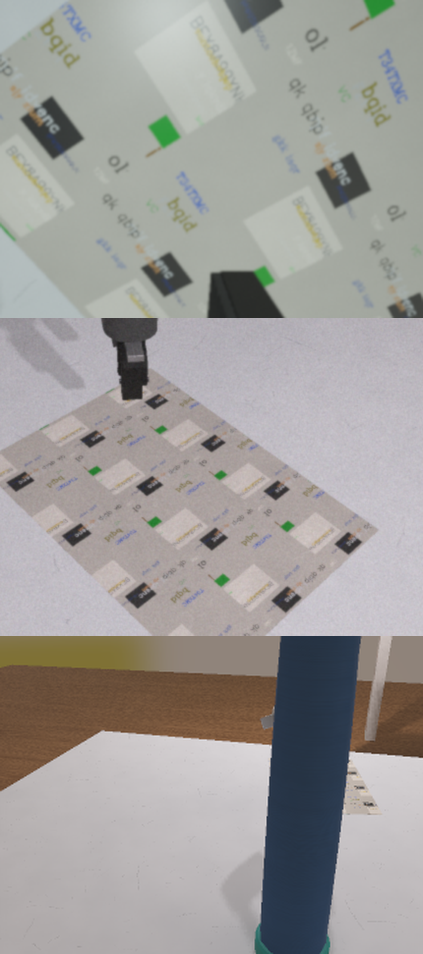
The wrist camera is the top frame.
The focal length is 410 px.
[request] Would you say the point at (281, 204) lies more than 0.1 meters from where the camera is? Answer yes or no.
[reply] yes
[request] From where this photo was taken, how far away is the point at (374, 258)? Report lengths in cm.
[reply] 19.5 centimeters
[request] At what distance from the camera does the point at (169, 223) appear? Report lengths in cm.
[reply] 17.0 centimeters
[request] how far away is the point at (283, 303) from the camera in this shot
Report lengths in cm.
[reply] 19.6 centimeters
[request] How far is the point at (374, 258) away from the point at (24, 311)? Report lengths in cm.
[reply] 15.6 centimeters
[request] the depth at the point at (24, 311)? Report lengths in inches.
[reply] 6.8 inches
